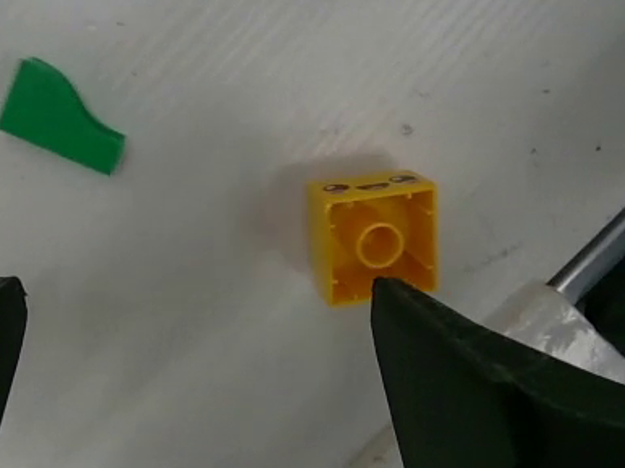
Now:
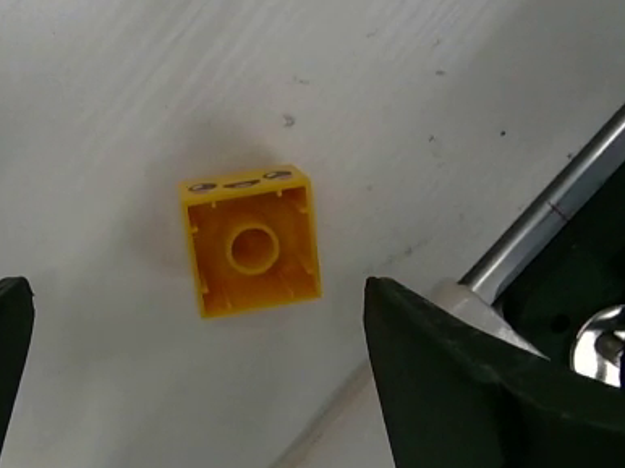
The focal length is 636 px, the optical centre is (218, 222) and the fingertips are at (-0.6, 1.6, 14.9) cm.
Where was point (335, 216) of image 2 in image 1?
[444, 218]
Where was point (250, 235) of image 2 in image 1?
[378, 233]
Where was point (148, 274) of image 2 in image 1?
[272, 264]
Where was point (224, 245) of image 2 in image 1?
[355, 241]
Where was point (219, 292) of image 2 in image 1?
[347, 283]
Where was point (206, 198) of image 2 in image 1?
[343, 198]
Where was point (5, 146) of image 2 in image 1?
[152, 142]
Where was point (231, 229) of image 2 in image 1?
[363, 227]
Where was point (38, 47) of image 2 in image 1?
[189, 54]
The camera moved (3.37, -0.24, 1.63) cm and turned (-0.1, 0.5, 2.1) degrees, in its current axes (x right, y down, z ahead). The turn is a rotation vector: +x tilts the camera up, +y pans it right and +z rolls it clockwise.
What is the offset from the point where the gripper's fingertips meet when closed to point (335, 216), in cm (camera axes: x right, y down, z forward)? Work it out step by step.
Same point in image 1: (444, 218)
Lens distortion: small
With the camera's turn undone = (444, 218) rotated by (0.1, -0.5, -2.1) degrees = (437, 209)
Shift in x = 437 - 335 = 102 px
Pixels from centre = 437 - 218 = 219 px
Depth = (focal length × move right - pixels from centre × move ahead) / shift = (636 × 3.37 - 219 × 1.63) / 102 = (2143.32 - 356.97) / 102 = 1786.35 / 102 = 17.5 cm
Right of the camera = (x - centre x) × depth / focal length = (335 - 218) × 17.5 / 636 = 3.2 cm
Down from the camera = (y - centre y) × depth / focal length = (216 - 222) × 17.5 / 636 = -0.2 cm
From the fingertips = (right, down, depth) - fingertips = (3.2, -0.2, 17.5) - (-0.6, 1.6, 14.9) = (3.8, -1.8, 2.6) cm
Between the fingers? no
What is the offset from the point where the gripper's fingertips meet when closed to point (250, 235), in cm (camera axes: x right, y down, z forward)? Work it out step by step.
Same point in image 1: (378, 233)
Lens distortion: small
With the camera's turn undone = (378, 233) rotated by (0.1, -0.5, -2.1) degrees = (372, 226)
Shift in x = 372 - 250 = 122 px
Pixels from centre = 372 - 218 = 154 px
Depth = (focal length × move right - pixels from centre × move ahead) / shift = (636 × 3.37 - 154 × 1.63) / 122 = (2143.32 - 251.02) / 122 = 1892.3 / 122 = 15.5 cm
Right of the camera = (x - centre x) × depth / focal length = (250 - 218) × 15.5 / 636 = 0.8 cm
Down from the camera = (y - centre y) × depth / focal length = (235 - 222) × 15.5 / 636 = 0.3 cm
From the fingertips = (right, down, depth) - fingertips = (0.8, 0.3, 15.5) - (-0.6, 1.6, 14.9) = (1.4, -1.3, 0.6) cm
Between the fingers? maybe
